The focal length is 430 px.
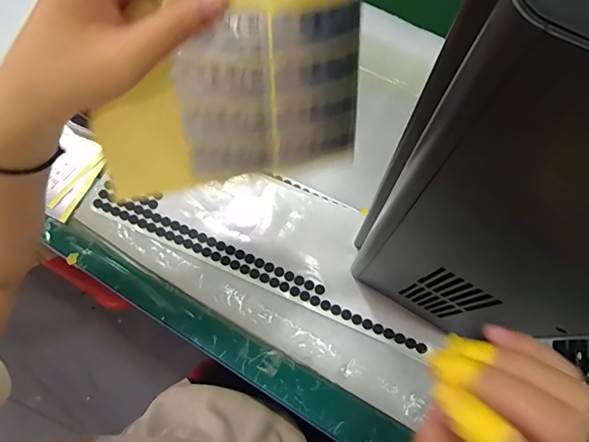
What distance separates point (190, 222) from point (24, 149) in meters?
0.211

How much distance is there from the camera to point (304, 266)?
1.410 ft

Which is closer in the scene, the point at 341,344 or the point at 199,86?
the point at 199,86

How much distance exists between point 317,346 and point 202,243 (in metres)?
0.154

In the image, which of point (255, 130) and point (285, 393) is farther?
point (285, 393)

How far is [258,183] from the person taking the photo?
449 millimetres

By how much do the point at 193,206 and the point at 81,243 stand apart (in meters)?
0.128

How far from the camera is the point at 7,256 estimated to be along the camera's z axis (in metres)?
0.335

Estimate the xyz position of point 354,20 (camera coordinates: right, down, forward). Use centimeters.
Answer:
(3.3, -11.0, 23.7)

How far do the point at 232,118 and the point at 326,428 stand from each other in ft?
0.985

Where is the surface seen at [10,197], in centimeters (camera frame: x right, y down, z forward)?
(-18.9, -1.5, 28.6)

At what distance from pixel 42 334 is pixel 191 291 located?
1.023 m

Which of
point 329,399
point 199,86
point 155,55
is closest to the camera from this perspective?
point 155,55

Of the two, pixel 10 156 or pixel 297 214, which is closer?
pixel 10 156

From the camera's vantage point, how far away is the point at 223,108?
0.247m

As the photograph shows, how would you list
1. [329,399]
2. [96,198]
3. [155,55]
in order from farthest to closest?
[96,198] → [329,399] → [155,55]

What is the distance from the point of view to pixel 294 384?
1.352 ft

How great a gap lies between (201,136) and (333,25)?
0.324 feet

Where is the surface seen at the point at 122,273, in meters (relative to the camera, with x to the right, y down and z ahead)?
(-0.178, 0.054, 0.444)

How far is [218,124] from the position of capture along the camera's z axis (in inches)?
10.04

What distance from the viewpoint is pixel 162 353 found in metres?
1.089

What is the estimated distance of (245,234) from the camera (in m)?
0.440

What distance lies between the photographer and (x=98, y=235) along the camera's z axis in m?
0.457
